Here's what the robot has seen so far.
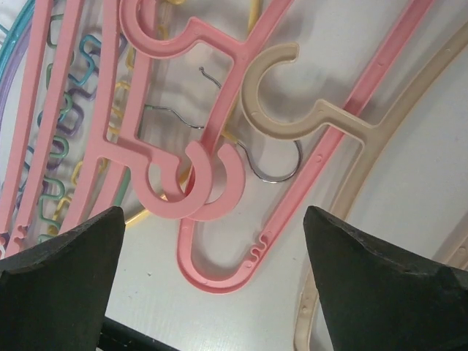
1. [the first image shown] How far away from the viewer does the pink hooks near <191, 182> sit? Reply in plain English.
The camera sees the pink hooks near <191, 182> at a depth of 282 millimetres.
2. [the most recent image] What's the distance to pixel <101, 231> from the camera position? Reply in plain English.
Along the camera's viewing axis, pixel <101, 231> is 117 millimetres out.
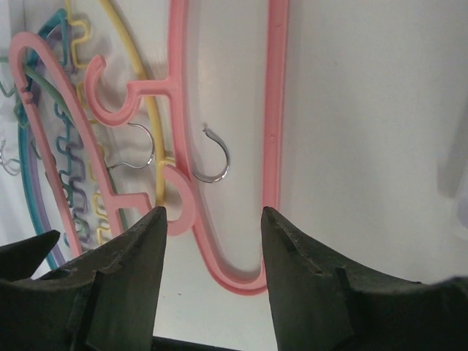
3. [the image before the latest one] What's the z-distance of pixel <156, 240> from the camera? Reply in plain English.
The scene depth at pixel <156, 240> is 329 millimetres.
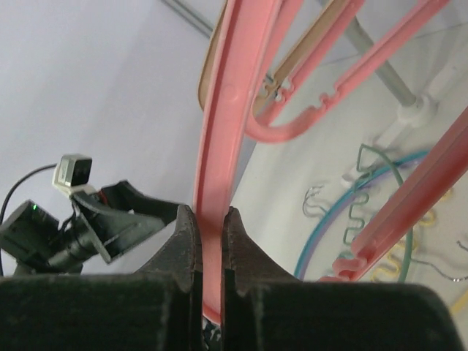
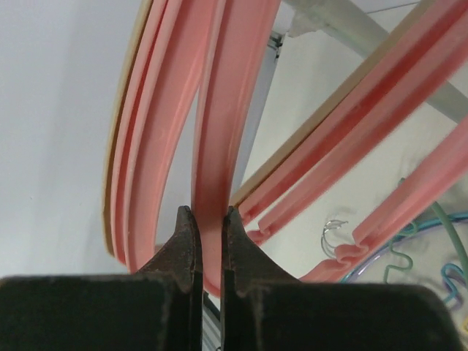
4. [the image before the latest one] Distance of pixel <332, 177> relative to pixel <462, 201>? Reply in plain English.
Measured point to point, pixel <462, 201> and pixel <332, 177> are 250 millimetres apart.
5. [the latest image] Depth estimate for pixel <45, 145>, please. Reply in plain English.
The scene depth at pixel <45, 145> is 618 millimetres.
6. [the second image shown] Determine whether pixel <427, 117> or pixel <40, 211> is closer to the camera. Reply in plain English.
When pixel <427, 117> and pixel <40, 211> are compared by distance to the camera, the closer is pixel <427, 117>.
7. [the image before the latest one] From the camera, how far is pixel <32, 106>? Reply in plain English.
The camera is separated from pixel <32, 106> by 722 millimetres.
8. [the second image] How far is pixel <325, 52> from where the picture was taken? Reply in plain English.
From where the picture was taken, pixel <325, 52> is about 244 millimetres away.
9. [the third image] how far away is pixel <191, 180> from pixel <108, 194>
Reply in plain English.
The vector from pixel <108, 194> to pixel <191, 180> has a length of 501 millimetres.
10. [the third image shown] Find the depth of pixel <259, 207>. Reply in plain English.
The distance from the camera to pixel <259, 207> is 840 millimetres.
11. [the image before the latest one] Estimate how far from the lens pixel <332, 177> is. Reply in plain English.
From the lens, pixel <332, 177> is about 693 millimetres away.
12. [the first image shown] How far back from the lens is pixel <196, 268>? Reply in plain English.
The scene depth at pixel <196, 268> is 313 millimetres.
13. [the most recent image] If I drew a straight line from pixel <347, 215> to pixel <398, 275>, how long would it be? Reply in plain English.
Going straight from pixel <347, 215> to pixel <398, 275> covers 121 millimetres.
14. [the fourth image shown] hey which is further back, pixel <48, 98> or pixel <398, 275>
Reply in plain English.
Seen from the camera, of pixel <48, 98> and pixel <398, 275> the further one is pixel <48, 98>.
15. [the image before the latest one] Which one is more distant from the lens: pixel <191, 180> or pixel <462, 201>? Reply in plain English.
Of pixel <191, 180> and pixel <462, 201>, the one farther from the camera is pixel <191, 180>.
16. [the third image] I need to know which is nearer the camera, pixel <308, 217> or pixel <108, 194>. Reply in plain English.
The nearer to the camera, of pixel <308, 217> and pixel <108, 194>, is pixel <108, 194>.
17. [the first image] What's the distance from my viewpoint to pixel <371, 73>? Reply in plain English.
The picture puts pixel <371, 73> at a depth of 267 millimetres.
